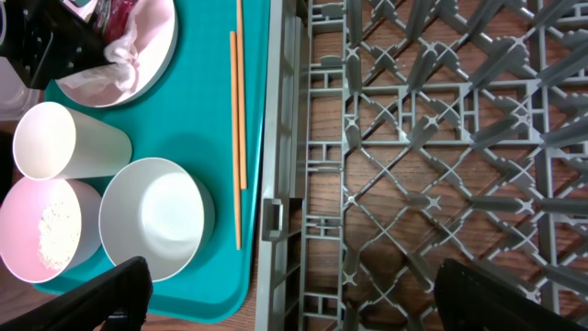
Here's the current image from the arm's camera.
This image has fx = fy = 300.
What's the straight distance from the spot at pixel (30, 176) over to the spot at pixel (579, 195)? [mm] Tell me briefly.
My estimate is 485mm.
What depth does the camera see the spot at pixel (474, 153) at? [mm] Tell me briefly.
266mm from the camera.
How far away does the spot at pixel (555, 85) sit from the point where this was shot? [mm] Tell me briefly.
About 242mm.
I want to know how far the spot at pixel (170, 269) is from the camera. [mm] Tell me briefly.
The depth is 292mm.
